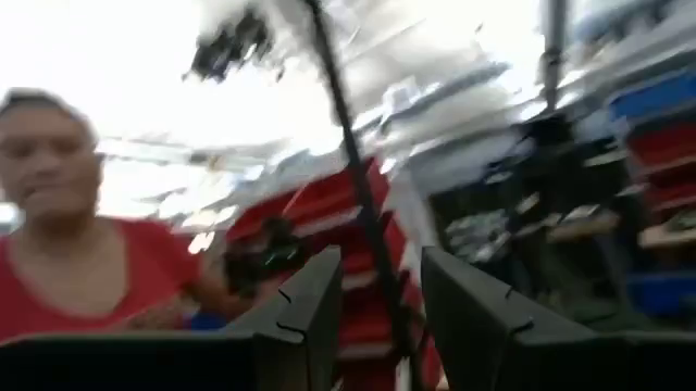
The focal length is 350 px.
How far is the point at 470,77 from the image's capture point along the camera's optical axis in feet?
11.873

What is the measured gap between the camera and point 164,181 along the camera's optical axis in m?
3.633

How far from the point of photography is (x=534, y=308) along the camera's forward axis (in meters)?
0.066

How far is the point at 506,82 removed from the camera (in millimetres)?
3693

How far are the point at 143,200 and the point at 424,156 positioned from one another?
3.215 meters

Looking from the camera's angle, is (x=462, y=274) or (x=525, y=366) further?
(x=462, y=274)

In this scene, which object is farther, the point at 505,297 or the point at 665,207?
the point at 665,207

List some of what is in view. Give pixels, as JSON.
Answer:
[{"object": "red shirt", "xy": [148, 267]}]

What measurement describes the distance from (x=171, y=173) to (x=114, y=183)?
1.746ft

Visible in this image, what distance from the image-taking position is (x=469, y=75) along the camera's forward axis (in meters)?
3.604

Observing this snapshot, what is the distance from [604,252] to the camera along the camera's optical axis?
236.1cm

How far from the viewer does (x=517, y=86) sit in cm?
376.1

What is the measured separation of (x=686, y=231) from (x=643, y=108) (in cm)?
121.3

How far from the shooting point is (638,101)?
2.950m

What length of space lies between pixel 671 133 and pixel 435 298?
12.387 ft

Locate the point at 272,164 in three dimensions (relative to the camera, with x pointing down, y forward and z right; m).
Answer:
(-0.369, 3.954, -0.864)

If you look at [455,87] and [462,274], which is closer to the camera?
[462,274]

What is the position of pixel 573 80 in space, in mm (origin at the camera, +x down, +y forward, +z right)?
(-1239, 3688, 2389)
